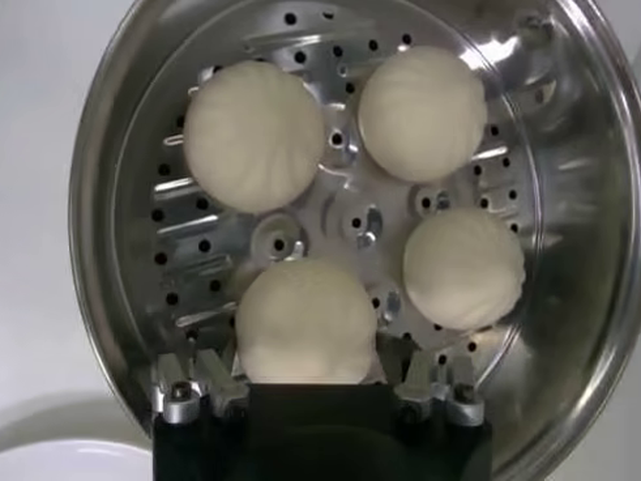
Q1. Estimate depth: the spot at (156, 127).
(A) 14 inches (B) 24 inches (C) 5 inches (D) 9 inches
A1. D

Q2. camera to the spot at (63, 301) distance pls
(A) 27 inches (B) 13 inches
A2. B

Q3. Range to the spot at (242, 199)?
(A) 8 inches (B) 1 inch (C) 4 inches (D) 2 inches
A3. A

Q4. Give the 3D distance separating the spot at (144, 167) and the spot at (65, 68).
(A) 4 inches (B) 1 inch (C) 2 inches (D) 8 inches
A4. D

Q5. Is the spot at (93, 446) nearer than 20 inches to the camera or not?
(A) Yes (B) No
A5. A

